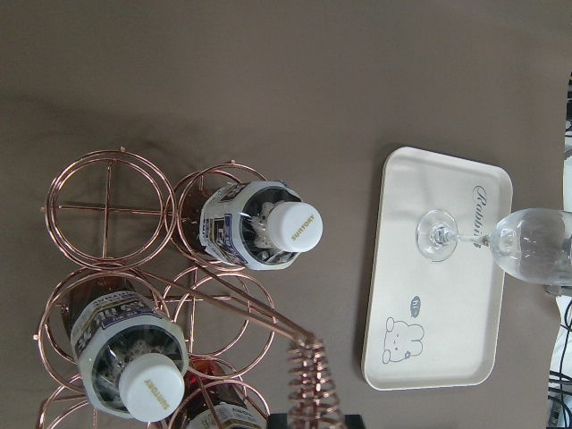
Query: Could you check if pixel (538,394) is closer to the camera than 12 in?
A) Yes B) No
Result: B
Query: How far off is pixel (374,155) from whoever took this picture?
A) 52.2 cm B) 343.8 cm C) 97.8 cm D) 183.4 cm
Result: A
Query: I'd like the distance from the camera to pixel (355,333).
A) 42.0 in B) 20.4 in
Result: B
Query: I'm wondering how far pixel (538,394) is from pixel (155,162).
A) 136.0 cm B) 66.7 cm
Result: B
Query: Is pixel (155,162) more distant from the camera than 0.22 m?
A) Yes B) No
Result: A
